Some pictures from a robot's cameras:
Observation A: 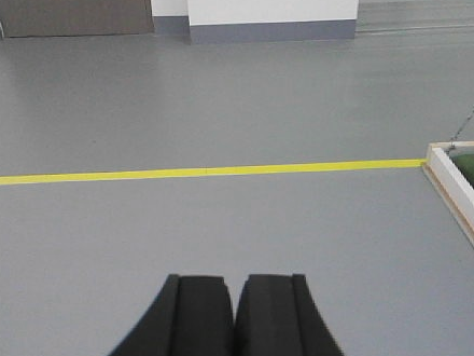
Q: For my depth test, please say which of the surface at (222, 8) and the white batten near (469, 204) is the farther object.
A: The surface at (222, 8), I'd say.
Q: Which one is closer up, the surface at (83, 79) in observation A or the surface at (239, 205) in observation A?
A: The surface at (239, 205) in observation A, it seems.
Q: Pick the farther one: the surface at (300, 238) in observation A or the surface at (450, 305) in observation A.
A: The surface at (300, 238) in observation A is further.
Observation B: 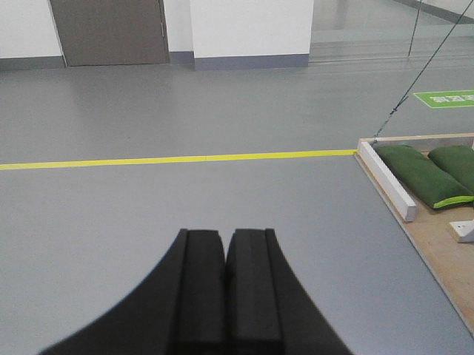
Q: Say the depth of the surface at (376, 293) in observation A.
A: Looks like 1.34 m.
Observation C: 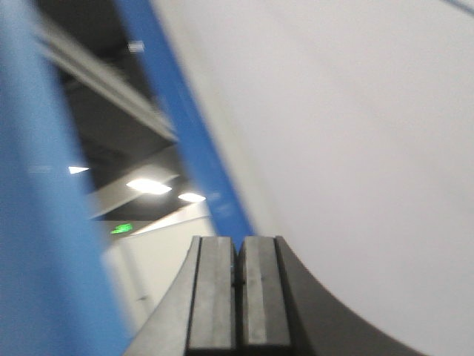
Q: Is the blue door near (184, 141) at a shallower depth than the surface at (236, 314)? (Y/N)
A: N.
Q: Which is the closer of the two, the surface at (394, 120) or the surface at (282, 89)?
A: The surface at (394, 120) is closer.
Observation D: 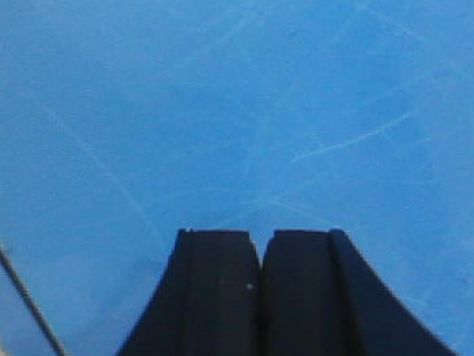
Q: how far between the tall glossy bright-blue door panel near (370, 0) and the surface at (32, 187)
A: 0.11 m or so.
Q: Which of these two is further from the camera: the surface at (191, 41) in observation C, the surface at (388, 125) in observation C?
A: Looks like the surface at (191, 41) in observation C.
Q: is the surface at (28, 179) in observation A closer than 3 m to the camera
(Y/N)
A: Y.
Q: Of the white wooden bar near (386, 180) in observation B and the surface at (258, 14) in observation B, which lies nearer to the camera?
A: That would be the white wooden bar near (386, 180) in observation B.
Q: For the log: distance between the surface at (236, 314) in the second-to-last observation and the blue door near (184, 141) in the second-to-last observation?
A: Best guess: 0.51 m.
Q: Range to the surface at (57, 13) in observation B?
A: Close to 3.07 m.
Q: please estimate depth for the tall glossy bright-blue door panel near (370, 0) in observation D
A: Close to 0.19 m.
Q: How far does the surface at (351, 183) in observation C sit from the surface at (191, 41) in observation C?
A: That's roughly 0.37 m.
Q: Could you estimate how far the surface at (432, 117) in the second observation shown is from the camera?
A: It's roughly 2.19 m from the lens.
